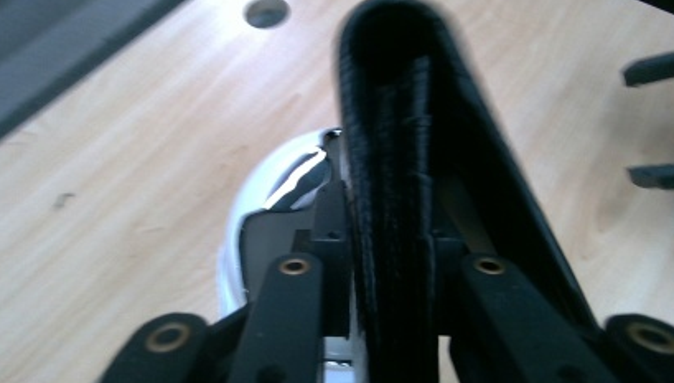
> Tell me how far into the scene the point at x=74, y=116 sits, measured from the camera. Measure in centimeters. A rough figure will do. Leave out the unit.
34
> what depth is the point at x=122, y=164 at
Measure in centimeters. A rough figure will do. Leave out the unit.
32
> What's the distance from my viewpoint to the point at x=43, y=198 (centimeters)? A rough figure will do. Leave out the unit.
30
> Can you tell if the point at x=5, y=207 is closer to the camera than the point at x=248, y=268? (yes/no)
No.
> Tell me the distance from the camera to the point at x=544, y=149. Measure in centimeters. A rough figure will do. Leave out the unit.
31
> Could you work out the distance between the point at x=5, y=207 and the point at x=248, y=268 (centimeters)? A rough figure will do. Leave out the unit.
28
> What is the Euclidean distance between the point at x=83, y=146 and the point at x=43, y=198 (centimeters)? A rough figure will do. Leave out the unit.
6
